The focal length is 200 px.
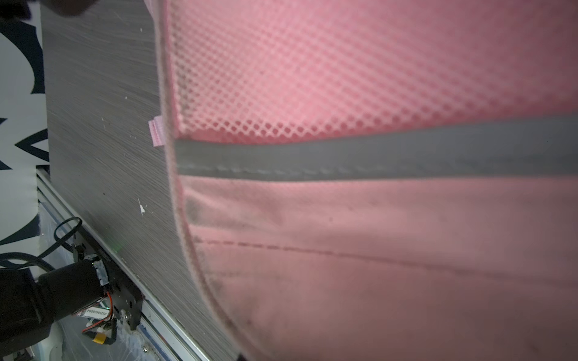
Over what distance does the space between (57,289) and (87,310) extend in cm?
6.9

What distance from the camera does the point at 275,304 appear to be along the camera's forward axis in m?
0.143

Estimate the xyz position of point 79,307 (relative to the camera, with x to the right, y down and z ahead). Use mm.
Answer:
(-297, 169, 272)

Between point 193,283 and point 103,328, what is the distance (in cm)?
21.1

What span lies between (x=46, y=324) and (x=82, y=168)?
0.667 feet

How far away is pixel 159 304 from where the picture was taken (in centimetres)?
25.6

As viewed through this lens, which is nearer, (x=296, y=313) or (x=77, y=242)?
(x=296, y=313)

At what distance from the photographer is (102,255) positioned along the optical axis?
30.2 cm

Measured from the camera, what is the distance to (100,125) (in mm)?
268

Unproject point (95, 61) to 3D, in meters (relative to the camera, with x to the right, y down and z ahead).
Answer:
(-0.252, -0.146, 0.254)

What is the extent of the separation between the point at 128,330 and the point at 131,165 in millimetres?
235

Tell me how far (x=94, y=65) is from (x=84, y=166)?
0.148m

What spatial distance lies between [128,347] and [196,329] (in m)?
0.186

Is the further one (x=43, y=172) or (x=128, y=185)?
(x=43, y=172)

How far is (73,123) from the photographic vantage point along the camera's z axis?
30.6cm

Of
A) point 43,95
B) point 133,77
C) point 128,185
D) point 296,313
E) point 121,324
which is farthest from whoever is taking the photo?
point 43,95

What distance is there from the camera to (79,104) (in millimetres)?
290

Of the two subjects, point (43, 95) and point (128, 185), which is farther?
point (43, 95)

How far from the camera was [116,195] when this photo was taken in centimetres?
27.2

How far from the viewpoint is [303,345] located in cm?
6.5

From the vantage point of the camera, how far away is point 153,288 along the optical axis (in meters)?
0.258

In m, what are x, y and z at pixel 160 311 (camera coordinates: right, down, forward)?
(-0.167, 0.159, 0.256)

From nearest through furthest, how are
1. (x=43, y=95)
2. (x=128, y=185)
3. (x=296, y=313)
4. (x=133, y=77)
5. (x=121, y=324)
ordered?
(x=296, y=313)
(x=133, y=77)
(x=128, y=185)
(x=121, y=324)
(x=43, y=95)
